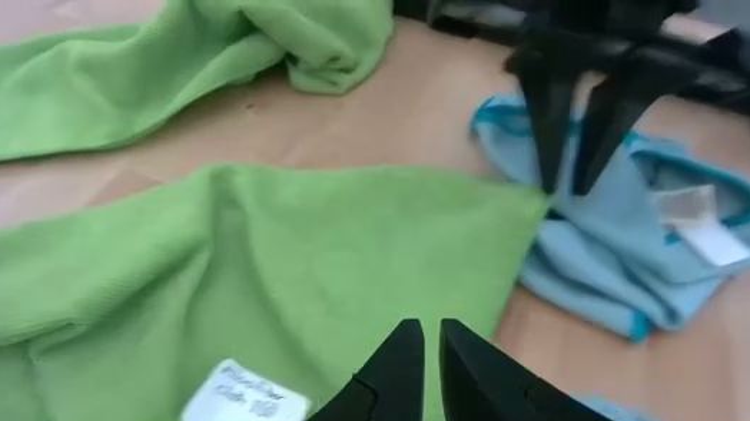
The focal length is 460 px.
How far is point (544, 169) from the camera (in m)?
0.260
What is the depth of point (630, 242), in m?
0.260
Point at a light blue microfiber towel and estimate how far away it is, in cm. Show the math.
Pixel: (610, 265)
Endpoints: (552, 206), (740, 271)
Size in pixels = √((740 − 552)² + (271 − 206)²) = 199 px
True size ≈ 11.7 cm
Distance = focal length × true size ÷ size in pixels = 460 × 11.7 ÷ 199 = 27.0 cm
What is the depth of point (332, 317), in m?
0.228
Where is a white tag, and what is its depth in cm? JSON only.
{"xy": [241, 405], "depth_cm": 20.2}
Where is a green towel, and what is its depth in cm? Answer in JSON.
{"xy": [57, 93], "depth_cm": 30.9}
